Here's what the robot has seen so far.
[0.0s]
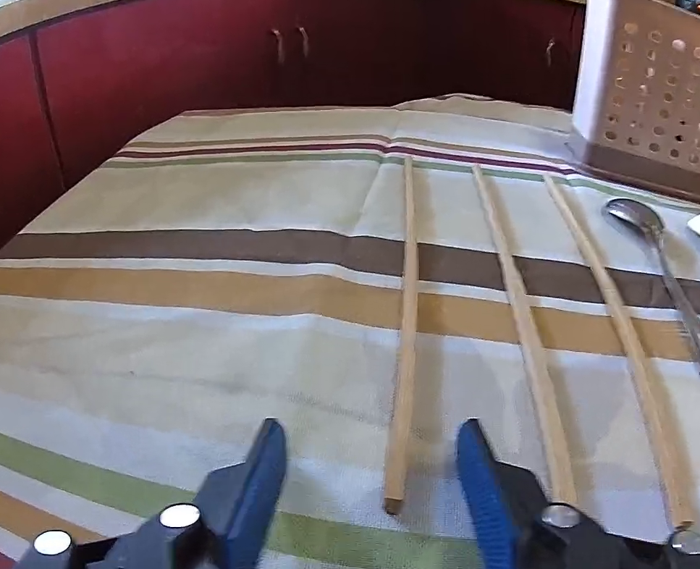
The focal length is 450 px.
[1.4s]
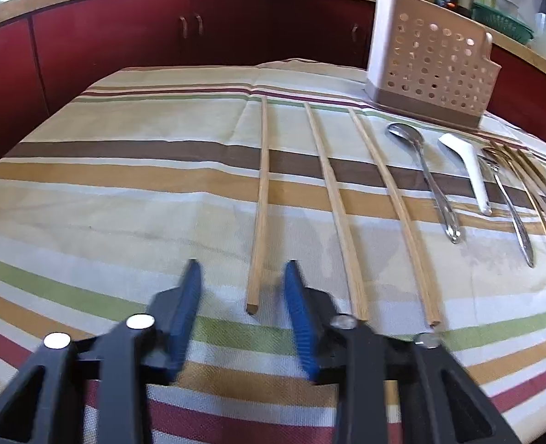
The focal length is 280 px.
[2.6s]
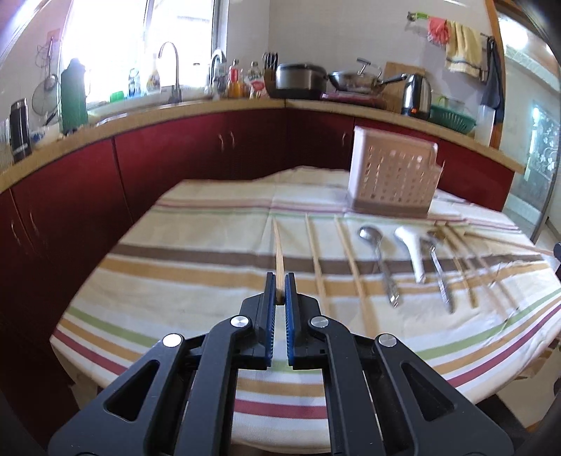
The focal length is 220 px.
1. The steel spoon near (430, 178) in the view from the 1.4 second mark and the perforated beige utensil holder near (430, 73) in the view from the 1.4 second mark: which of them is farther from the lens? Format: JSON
{"estimate": "perforated beige utensil holder"}
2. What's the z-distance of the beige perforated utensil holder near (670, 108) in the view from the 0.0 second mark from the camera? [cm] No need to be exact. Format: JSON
{"estimate_cm": 24}
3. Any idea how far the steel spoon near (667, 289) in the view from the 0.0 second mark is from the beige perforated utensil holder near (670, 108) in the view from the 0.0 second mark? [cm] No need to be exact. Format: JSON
{"estimate_cm": 16}
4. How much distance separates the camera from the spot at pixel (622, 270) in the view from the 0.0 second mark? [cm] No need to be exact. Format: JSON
{"estimate_cm": 19}
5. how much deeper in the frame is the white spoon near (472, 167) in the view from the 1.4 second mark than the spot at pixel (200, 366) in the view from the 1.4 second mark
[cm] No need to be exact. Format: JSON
{"estimate_cm": 11}
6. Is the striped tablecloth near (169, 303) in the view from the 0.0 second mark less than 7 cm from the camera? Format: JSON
{"estimate": false}
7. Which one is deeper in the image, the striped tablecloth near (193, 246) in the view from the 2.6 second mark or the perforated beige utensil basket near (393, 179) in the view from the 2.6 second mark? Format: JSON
{"estimate": "perforated beige utensil basket"}
